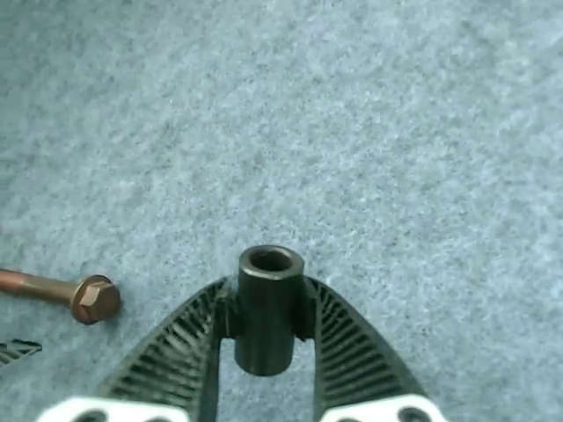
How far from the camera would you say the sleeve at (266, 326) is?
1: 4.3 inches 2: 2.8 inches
1
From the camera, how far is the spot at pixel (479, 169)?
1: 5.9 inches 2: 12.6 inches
1
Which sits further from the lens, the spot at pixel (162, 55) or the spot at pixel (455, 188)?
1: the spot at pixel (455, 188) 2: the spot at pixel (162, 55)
2
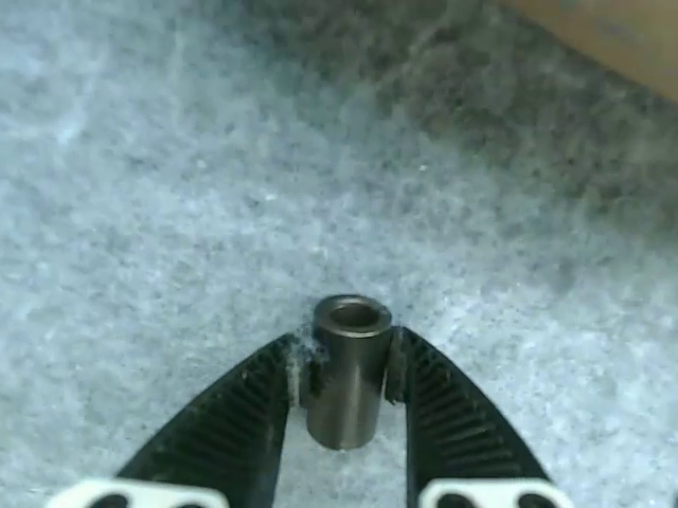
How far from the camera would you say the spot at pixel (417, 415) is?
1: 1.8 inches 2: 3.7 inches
2
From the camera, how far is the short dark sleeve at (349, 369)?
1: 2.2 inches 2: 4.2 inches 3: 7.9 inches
2
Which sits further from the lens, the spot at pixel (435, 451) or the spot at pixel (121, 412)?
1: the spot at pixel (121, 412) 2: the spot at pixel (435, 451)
1
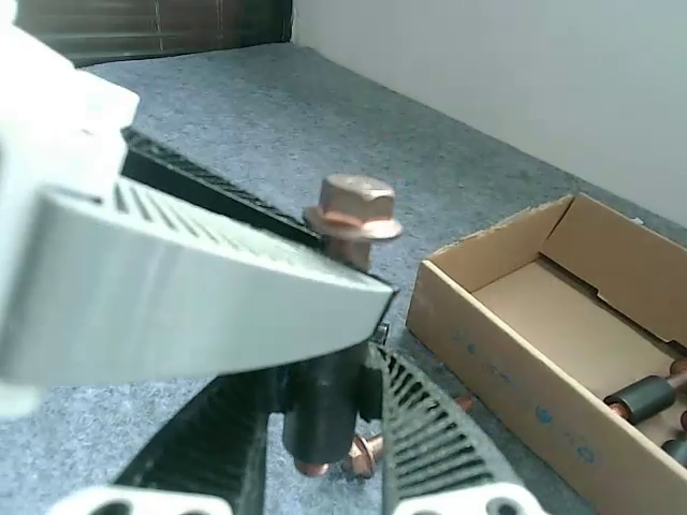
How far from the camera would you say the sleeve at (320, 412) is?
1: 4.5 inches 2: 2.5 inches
1
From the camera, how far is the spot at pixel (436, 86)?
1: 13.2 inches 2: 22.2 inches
2
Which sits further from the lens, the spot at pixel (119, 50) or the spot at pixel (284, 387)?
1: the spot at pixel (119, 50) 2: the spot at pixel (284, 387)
1
